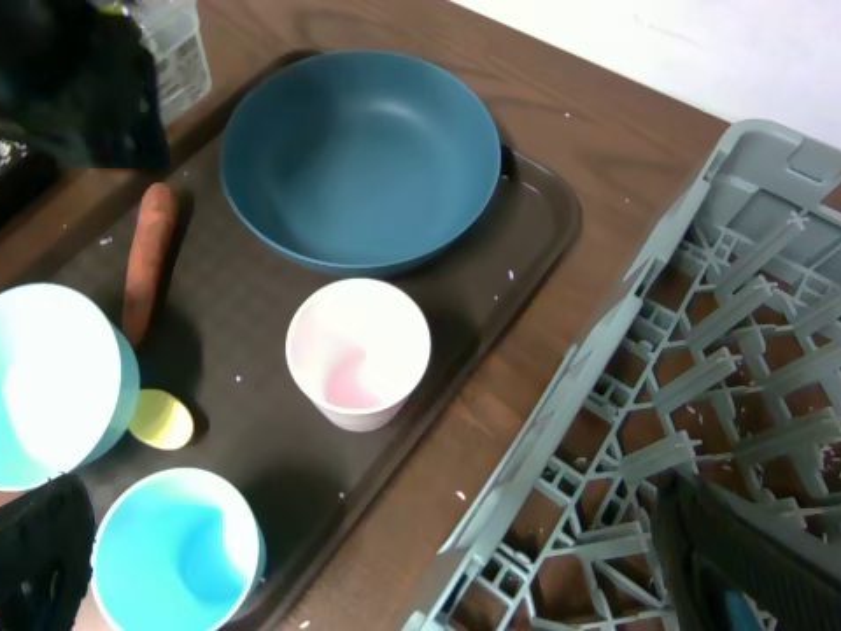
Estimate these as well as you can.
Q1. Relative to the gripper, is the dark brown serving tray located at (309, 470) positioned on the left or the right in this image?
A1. left

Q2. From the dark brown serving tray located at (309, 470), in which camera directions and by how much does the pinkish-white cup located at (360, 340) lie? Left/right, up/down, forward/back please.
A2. 1.2 inches to the right, 3.2 inches up and 0.3 inches forward

